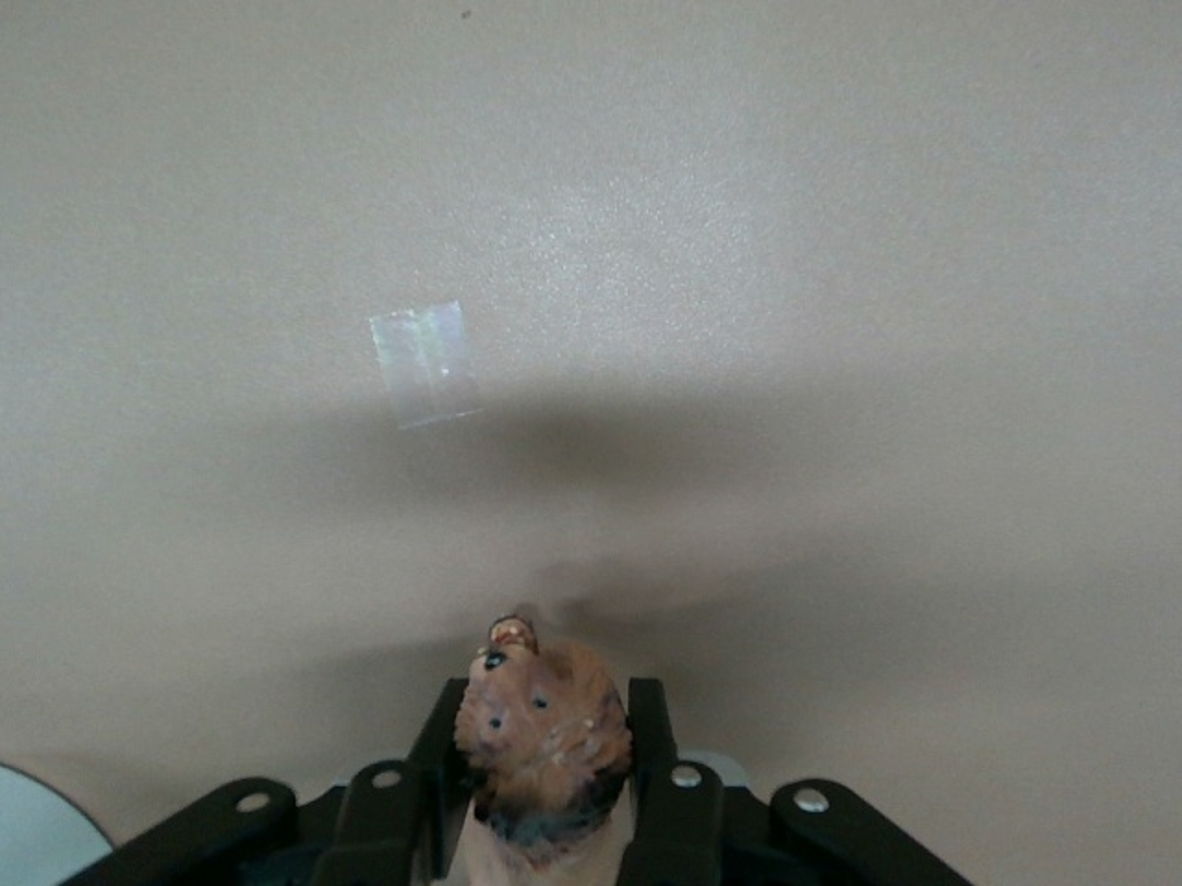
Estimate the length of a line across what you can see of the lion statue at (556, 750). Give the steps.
Actual size ≈ 3.3 cm
Opposite edges: (457, 750), (632, 750)
Size in the image = 632 - 457 = 175 px
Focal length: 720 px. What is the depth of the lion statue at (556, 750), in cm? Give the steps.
Distance from the camera = focal length × actual size / size in the image = 720 × 3.3 / 175 = 13.6 cm
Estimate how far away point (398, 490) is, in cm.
19.3
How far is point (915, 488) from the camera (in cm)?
19.5
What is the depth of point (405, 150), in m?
0.180
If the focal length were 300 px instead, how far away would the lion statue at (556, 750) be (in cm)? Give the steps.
Distance from the camera = focal length × actual size / size in the image = 300 × 3.3 / 175 = 5.7 cm
